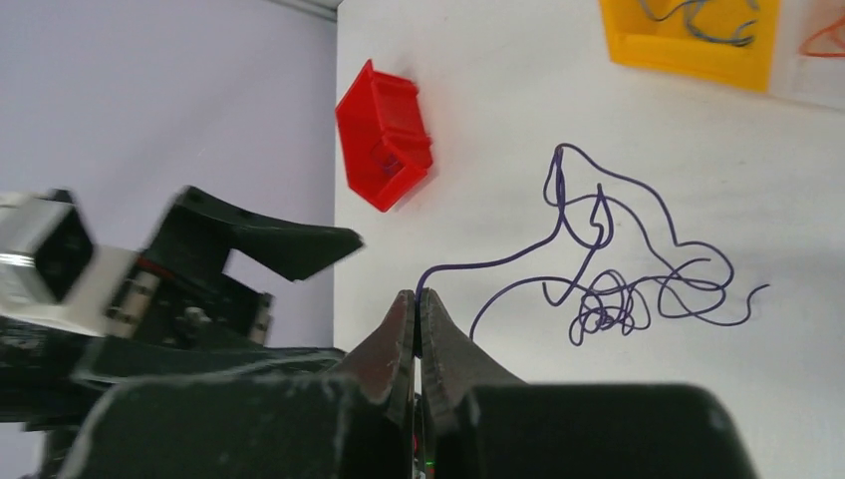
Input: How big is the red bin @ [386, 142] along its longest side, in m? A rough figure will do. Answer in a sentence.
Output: The actual length of the red bin @ [386, 142] is close to 0.20 m.
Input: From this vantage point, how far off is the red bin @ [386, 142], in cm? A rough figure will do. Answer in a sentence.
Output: The distance between the lens and the red bin @ [386, 142] is 55 cm.
